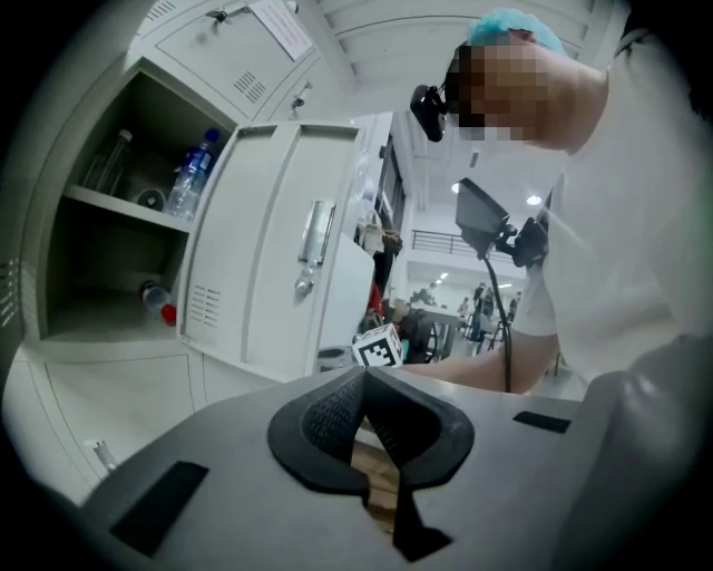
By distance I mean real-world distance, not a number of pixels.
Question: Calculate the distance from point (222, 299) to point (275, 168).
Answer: 22.2 centimeters

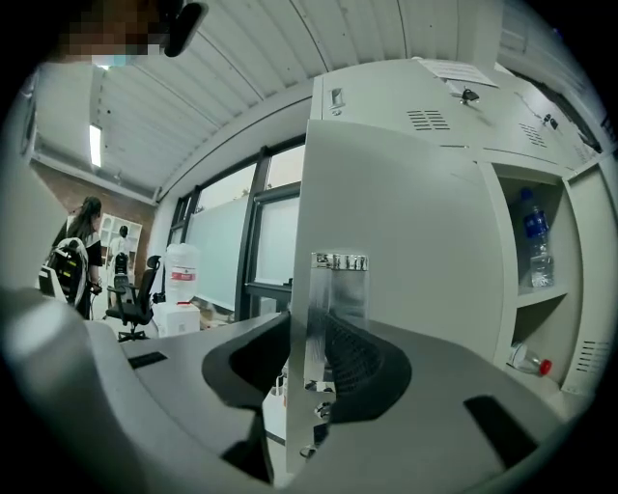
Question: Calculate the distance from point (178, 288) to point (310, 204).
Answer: 132.0 centimeters

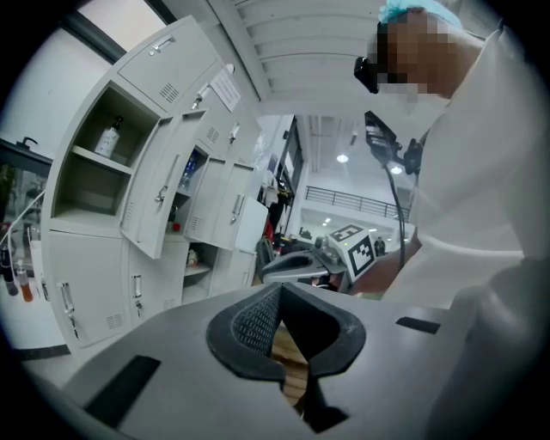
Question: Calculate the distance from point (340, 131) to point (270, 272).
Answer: 529.5 centimeters

